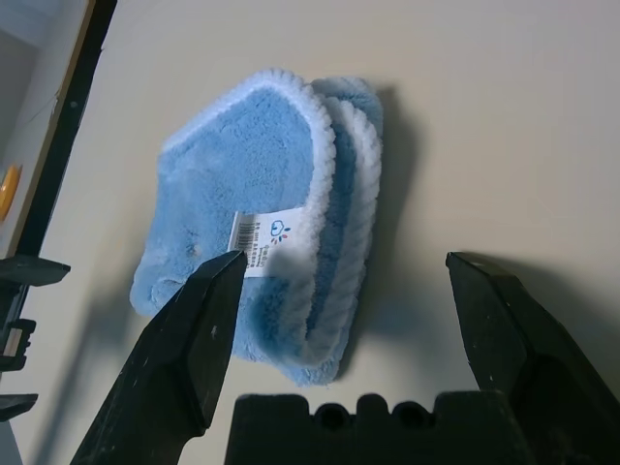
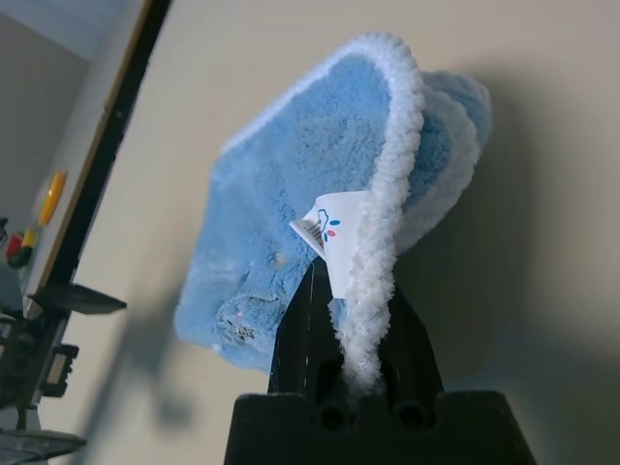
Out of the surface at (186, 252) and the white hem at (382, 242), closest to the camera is the white hem at (382, 242).
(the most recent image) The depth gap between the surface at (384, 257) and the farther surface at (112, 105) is 972 millimetres.
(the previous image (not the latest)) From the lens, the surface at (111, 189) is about 407 millimetres away.
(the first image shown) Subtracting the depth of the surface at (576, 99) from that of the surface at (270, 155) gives 57 millimetres.
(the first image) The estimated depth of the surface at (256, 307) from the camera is 141 millimetres.
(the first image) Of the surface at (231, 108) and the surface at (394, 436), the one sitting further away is the surface at (231, 108).
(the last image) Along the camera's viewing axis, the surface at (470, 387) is 115 millimetres out.
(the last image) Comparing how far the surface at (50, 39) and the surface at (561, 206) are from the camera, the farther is the surface at (50, 39).
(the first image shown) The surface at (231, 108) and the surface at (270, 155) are 34 millimetres apart.
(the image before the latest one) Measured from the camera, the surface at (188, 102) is 315 millimetres away.
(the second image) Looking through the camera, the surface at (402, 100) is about 99 millimetres away.
